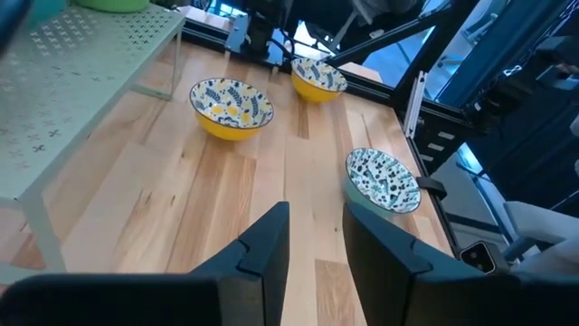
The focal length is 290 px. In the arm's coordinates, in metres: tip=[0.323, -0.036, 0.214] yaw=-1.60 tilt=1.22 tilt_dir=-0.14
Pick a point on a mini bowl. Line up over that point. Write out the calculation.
Mini bowl: at (381, 186)
Going straight down, the gripper lands: below the picture
Gap right in the picture ≈ 0.197 m
Gap up in the picture ≈ 0.265 m
Picture right, in the arm's axes = (cos(yaw), sin(yaw)) = (cos(-1.60), sin(-1.60)) = (-0.029, -1.000)
Picture up, in the arm's axes = (-sin(yaw), cos(yaw)) = (1.000, -0.029)
Move = gap right × picture right + gap up × picture up = 0.197 × (-0.029, -1.000) + 0.265 × (1.000, -0.029) = (0.259, -0.205) m
Goal = tip + move = (0.323, -0.036) + (0.259, -0.205) = (0.582, -0.241) m
Distance to move = √(0.259² + (-0.205)²) = 0.330 m
Lined up before moving (within 0.02 m)? 0.330 ≥ 0.02, so no
